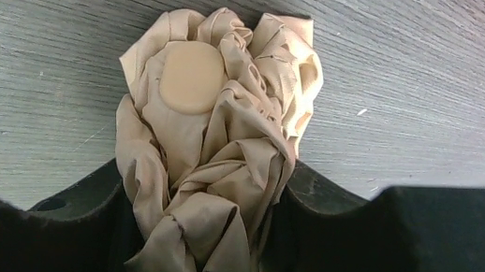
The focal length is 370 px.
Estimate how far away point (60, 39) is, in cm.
9.9
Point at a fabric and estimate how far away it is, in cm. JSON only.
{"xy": [205, 175], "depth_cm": 8.6}
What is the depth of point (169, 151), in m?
0.092
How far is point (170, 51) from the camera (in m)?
0.097
